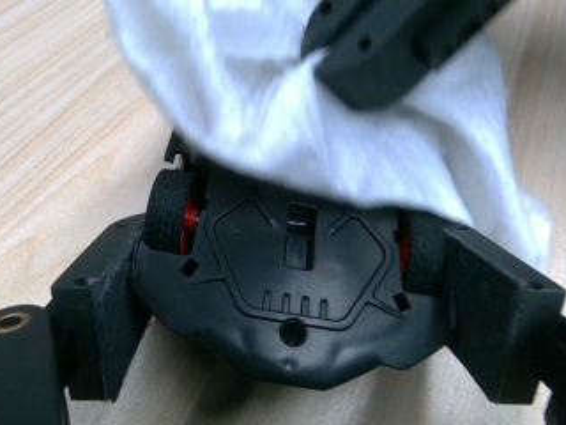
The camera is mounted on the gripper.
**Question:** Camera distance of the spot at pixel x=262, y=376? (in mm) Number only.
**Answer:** 63

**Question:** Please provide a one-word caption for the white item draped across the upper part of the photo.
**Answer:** Cloth

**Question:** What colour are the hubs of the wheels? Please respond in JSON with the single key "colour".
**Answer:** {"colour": "red"}

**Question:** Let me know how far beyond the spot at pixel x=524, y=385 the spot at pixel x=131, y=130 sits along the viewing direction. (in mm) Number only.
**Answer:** 73

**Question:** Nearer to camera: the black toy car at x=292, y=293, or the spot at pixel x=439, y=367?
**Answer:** black toy car at x=292, y=293

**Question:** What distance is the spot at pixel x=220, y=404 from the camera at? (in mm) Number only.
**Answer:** 94

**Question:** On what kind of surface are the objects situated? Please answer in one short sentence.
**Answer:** The objects are on a light surface with a wood-grain pattern.

